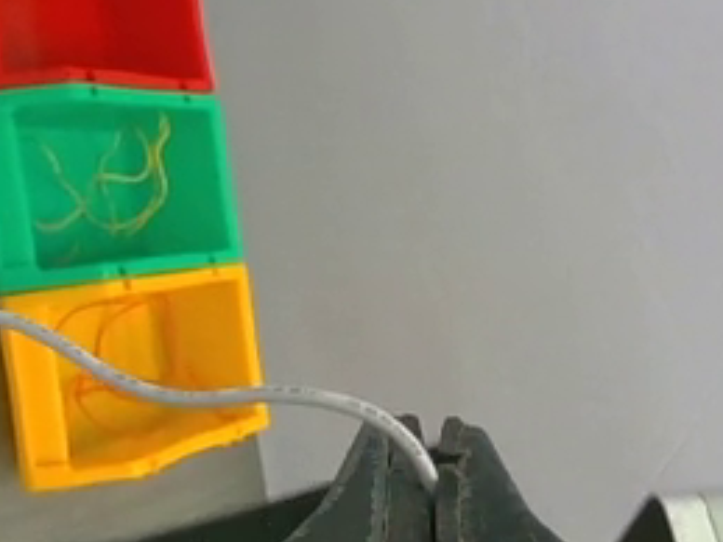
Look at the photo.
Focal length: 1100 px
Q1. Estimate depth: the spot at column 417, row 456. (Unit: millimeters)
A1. The spot at column 417, row 456 sits about 123 mm away.

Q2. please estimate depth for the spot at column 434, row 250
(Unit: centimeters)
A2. About 88.1 cm.

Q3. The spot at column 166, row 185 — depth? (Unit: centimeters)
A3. 80.9 cm, roughly.

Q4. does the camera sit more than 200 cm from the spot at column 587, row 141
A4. no

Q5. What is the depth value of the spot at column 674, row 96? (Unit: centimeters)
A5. Depth: 77.8 cm.

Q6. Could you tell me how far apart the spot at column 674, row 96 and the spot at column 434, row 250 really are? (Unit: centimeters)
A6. approx 22.4 cm

